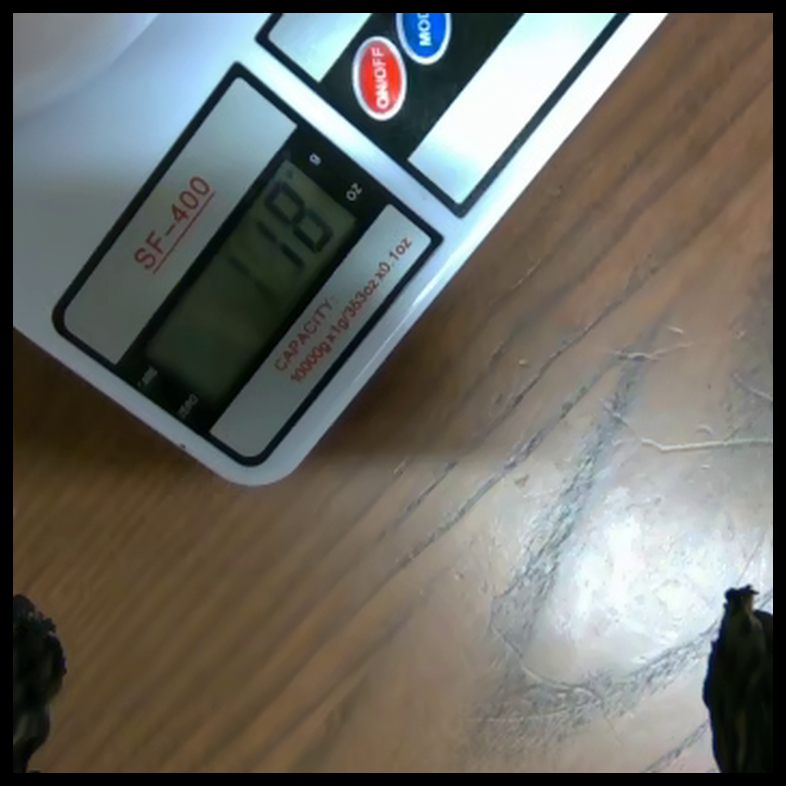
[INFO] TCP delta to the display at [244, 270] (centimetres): left: 3.1, up: 3.1, forward: 7.7
